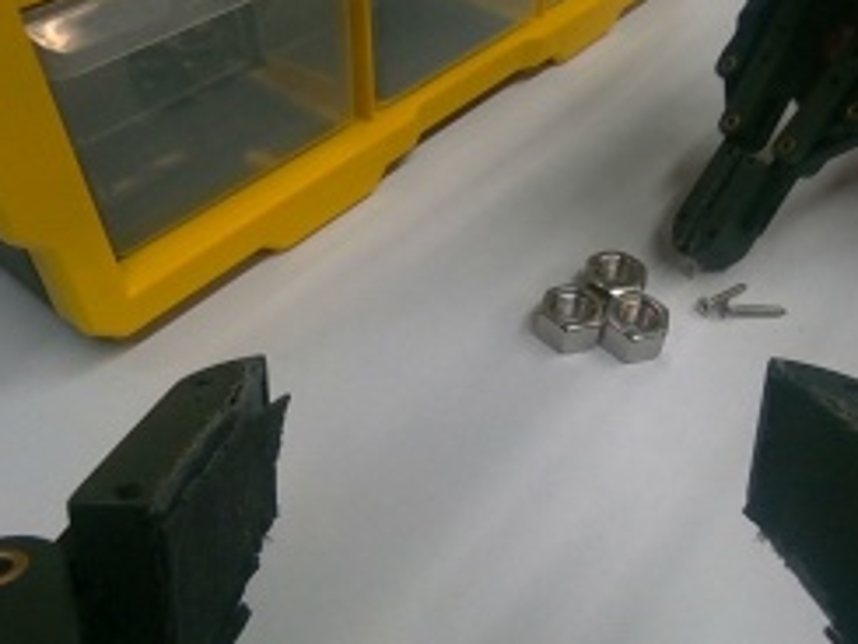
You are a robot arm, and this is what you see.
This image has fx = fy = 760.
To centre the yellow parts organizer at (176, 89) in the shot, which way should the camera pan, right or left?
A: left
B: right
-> A
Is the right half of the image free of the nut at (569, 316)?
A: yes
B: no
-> B
